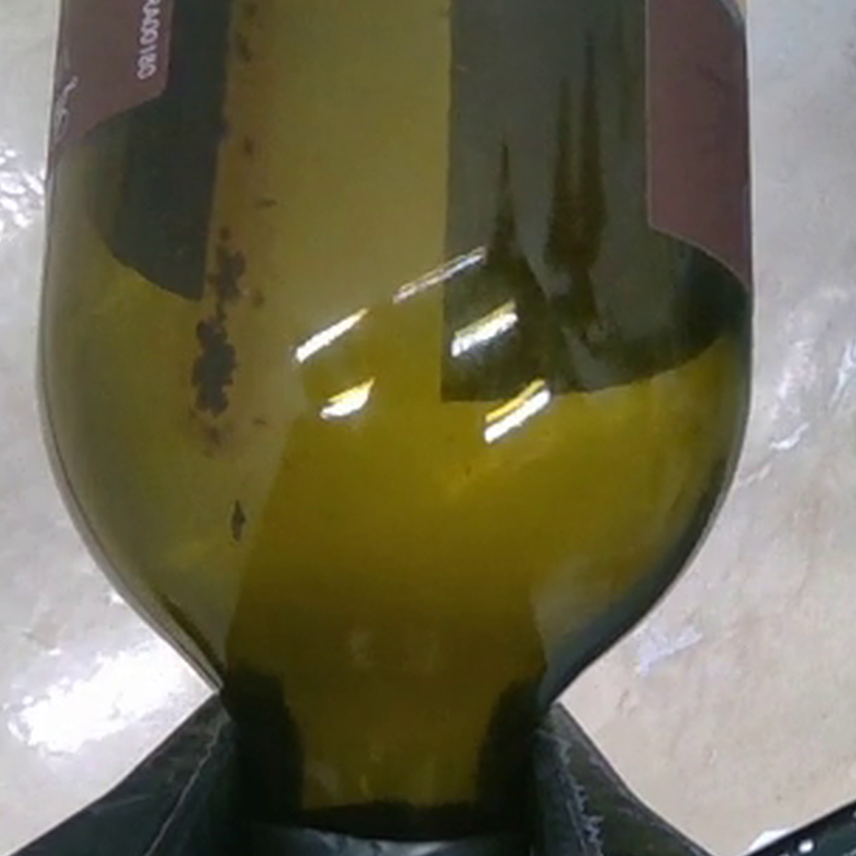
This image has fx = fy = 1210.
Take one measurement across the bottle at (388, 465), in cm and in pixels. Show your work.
Physical size ≈ 6.5 cm
Edge pixels: (57, 465), (731, 465)
Size in pixels = 731 − 57 = 674 px
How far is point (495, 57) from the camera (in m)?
0.10
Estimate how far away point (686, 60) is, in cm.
10.8
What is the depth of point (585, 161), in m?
0.10
